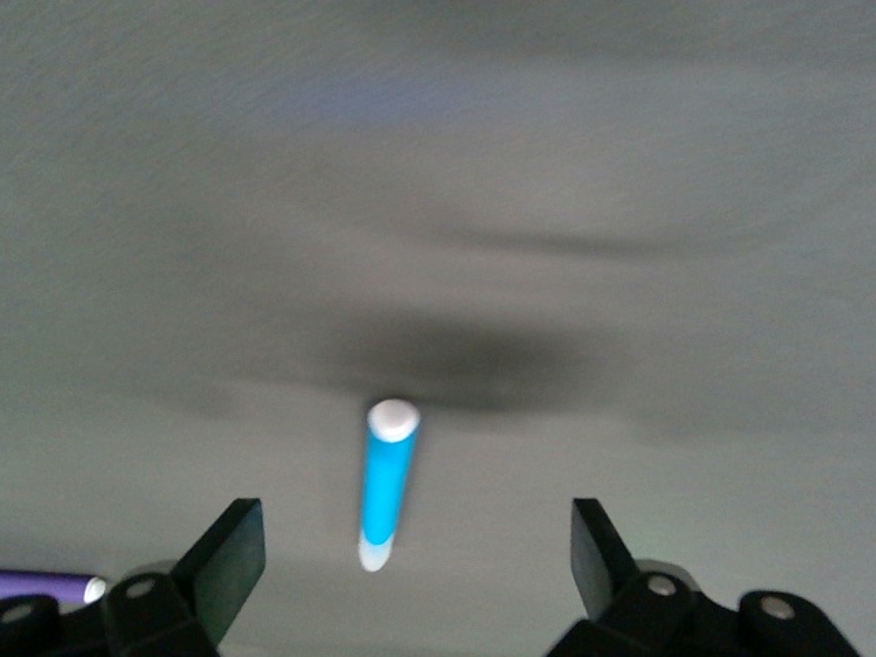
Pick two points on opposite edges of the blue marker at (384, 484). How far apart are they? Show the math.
True span ≈ 1.6 cm
Edge pixels: (363, 483), (406, 486)
Span in the image = √((406 - 363)² + (486 - 483)²) = 43 px
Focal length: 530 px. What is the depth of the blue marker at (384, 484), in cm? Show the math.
Depth = focal length × true span / span in the image = 530 × 1.6 / 43 = 19.7 cm
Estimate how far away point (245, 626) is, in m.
0.400
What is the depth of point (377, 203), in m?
0.118
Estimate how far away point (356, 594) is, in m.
0.327
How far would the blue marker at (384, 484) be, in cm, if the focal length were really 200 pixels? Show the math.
Depth = focal length × true span / span in the image = 200 × 1.6 / 43 = 7.4 cm
